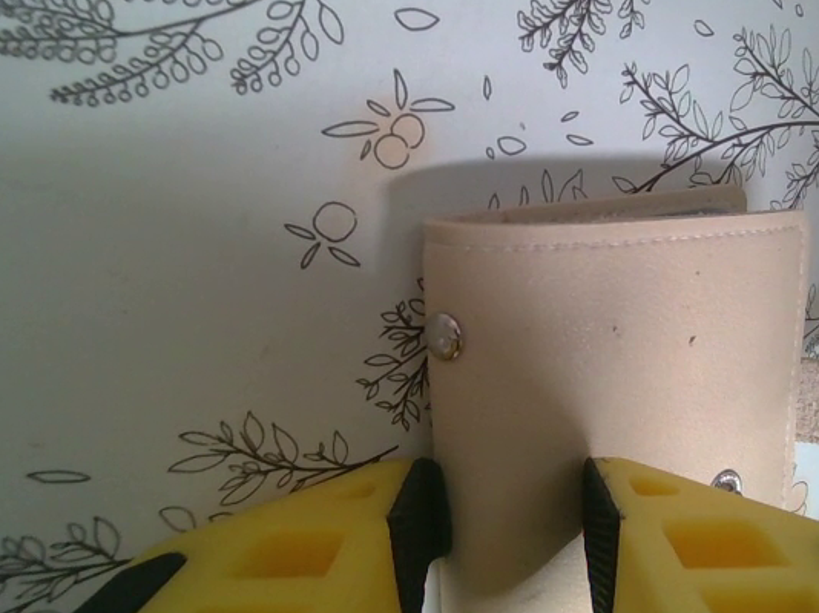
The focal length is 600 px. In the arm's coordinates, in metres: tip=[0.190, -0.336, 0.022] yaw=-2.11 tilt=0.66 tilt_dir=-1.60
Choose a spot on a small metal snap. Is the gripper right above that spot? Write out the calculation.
Small metal snap: at (444, 336)
Going straight down, the gripper lands at: (504, 484)
Gap right in the picture ≈ -0.010 m
Gap up in the picture ≈ 0.026 m
Picture right, in the arm's axes = (cos(yaw), sin(yaw)) = (cos(-2.11), sin(-2.11)) = (-0.513, -0.858)
Picture up, in the arm's axes = (-sin(yaw), cos(yaw)) = (0.858, -0.513)
Move = gap right × picture right + gap up × picture up = -0.010 × (-0.513, -0.858) + 0.026 × (0.858, -0.513) = (0.027, -0.005) m
New position = tip + move = (0.190, -0.336) + (0.027, -0.005) = (0.217, -0.341) m
Length of the move = √(0.027² + (-0.005)²) = 0.027 m
Lined up (within 0.02 m)? 0.027 ≥ 0.02, so no
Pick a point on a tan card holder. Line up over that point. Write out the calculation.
Tan card holder: at (611, 344)
Going straight down, the gripper lands at: (504, 484)
Gap right in the picture ≈ 0.013 m
Gap up in the picture ≈ 0.023 m
Picture right, in the arm's axes = (cos(yaw), sin(yaw)) = (cos(-2.11), sin(-2.11)) = (-0.513, -0.858)
Picture up, in the arm's axes = (-sin(yaw), cos(yaw)) = (0.858, -0.513)
Move = gap right × picture right + gap up × picture up = 0.013 × (-0.513, -0.858) + 0.023 × (0.858, -0.513) = (0.013, -0.023) m
New position = tip + move = (0.190, -0.336) + (0.013, -0.023) = (0.203, -0.359) m
Length of the move = √(0.013² + (-0.023)²) = 0.026 m
Lined up before moving (within 0.02 m)? 0.026 ≥ 0.02, so no
